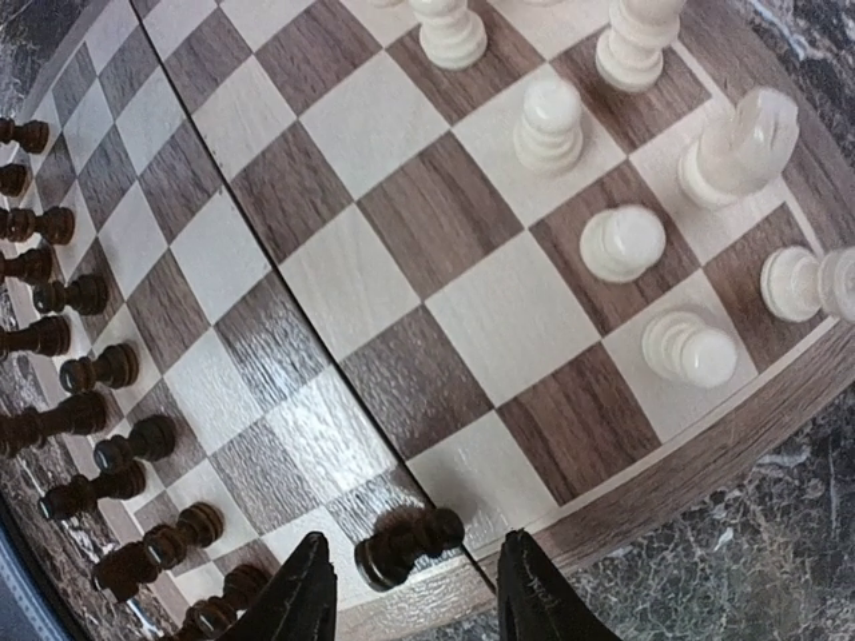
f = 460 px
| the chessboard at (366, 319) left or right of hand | Left |
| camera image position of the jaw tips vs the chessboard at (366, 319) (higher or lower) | Lower |
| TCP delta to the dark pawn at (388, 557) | Left: 1 cm, down: 1 cm, forward: 1 cm |
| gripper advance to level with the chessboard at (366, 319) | 4 cm |
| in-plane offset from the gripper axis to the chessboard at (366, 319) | Left: 1 cm, up: 4 cm |
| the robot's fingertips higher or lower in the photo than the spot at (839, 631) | Higher |
